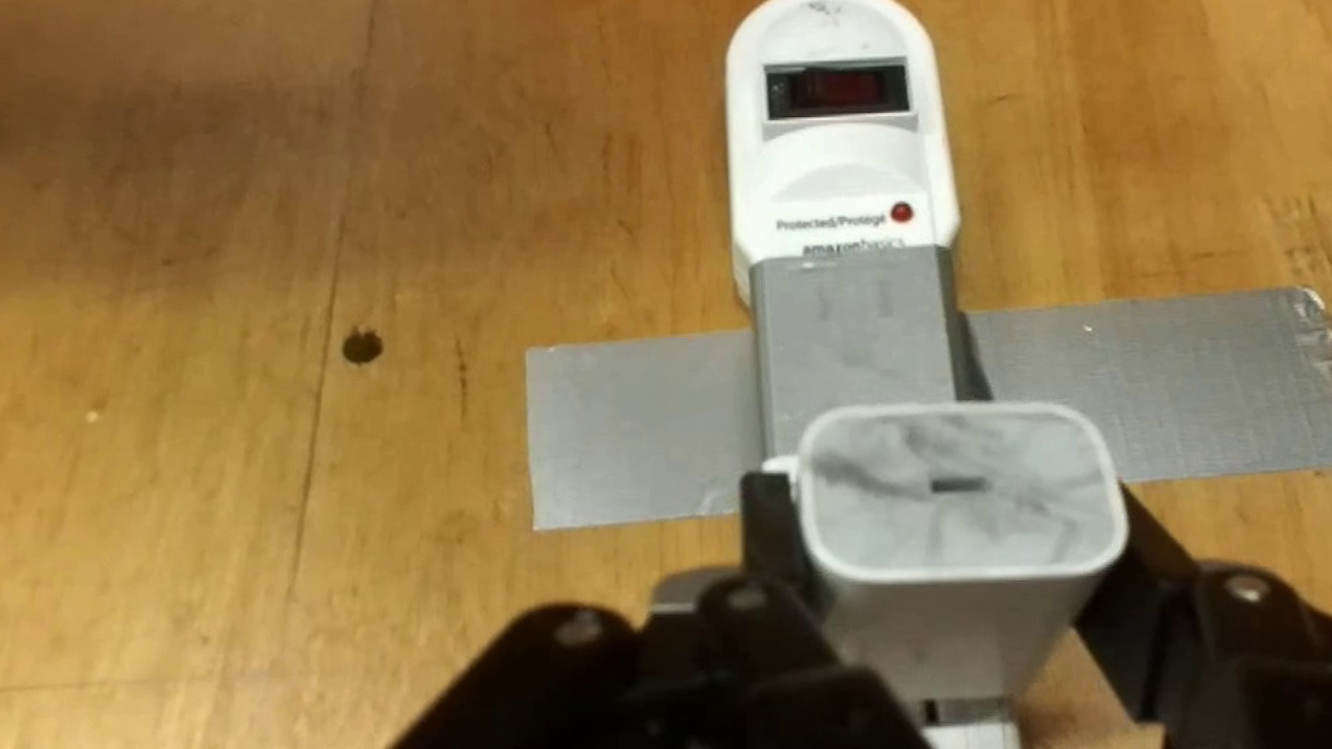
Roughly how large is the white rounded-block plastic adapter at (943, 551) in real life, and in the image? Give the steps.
Real span ≈ 4.2 cm
Edge pixels: (810, 556), (1125, 545)
Span in pixels = √((1125 − 810)² + (556 − 545)²) = 315 px
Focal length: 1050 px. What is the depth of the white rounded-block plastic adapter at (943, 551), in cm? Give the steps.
Distance from the camera = focal length × real span ÷ span in pixels = 1050 × 4.2 ÷ 315 = 14.0 cm
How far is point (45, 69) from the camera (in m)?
0.292
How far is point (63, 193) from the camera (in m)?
0.275
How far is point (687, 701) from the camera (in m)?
0.117
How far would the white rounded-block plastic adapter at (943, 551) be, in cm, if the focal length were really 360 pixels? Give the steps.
Distance from the camera = focal length × real span ÷ span in pixels = 360 × 4.2 ÷ 315 = 4.8 cm
